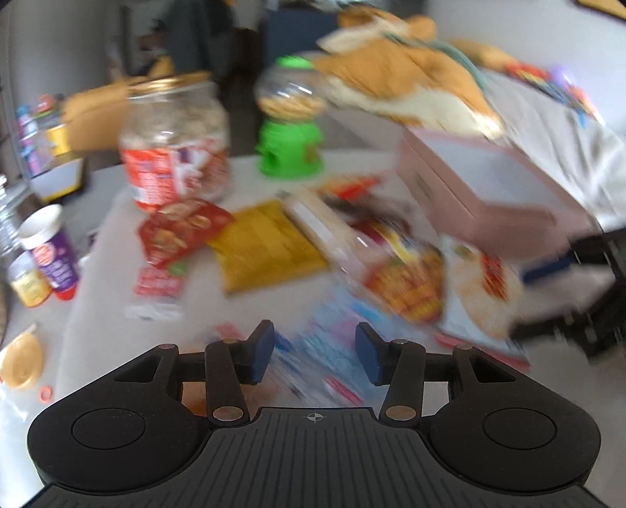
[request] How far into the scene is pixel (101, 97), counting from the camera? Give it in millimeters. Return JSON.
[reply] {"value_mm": 955}
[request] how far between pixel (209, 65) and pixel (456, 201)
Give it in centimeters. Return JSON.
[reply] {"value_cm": 129.2}
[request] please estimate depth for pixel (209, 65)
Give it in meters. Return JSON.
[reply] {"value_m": 1.048}
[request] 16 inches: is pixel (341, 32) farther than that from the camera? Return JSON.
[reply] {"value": true}
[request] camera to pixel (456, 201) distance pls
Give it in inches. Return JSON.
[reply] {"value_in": 9.5}
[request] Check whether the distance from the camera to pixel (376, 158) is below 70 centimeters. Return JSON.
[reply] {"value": true}
